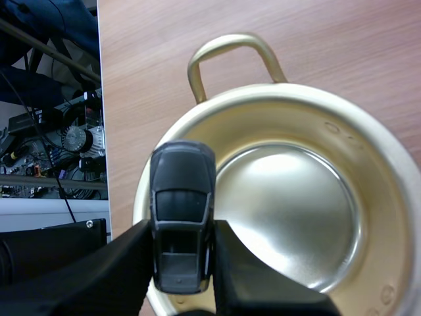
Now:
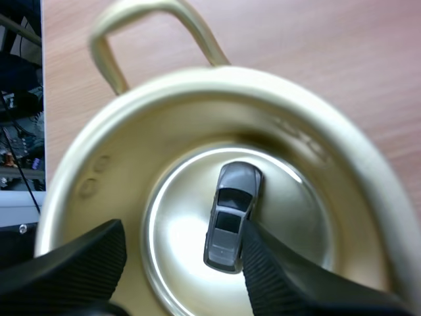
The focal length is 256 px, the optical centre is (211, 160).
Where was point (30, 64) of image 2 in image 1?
[56, 82]
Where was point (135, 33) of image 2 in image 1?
[183, 59]
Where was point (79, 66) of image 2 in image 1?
[135, 87]
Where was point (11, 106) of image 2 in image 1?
[39, 122]
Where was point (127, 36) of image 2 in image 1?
[176, 62]
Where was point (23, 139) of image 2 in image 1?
[50, 152]
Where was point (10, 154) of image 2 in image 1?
[37, 166]
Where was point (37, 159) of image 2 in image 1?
[62, 170]
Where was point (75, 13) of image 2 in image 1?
[129, 44]
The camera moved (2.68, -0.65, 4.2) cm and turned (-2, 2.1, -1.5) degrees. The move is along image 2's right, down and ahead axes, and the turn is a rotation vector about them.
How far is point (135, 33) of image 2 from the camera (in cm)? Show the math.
Same point in image 1: (183, 59)
Lens distortion: small
Corrected for the turn = (183, 59) rotated by (2, -2.1, 1.5) degrees = (176, 47)
Shift in x = 176 - 135 = 41 px
Pixels from centre = 176 - 211 = -35 px
Depth = (focal length × move right - pixels from centre × move ahead) / shift = (256 × 2.68 - (-35) × 4.2) / 41 = (686.08 - (-147)) / 41 = 833.08 / 41 = 20.3 cm
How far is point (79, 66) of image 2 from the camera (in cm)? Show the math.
Same point in image 1: (135, 87)
Lens distortion: small
Corrected for the turn = (135, 87) rotated by (2, -2.1, 1.5) degrees = (126, 74)
Shift in x = 126 - 79 = 47 px
Pixels from centre = 126 - 211 = -85 px
Depth = (focal length × move right - pixels from centre × move ahead) / shift = (256 × 2.68 - (-85) × 4.2) / 47 = (686.08 - (-357)) / 47 = 1043.08 / 47 = 22.2 cm
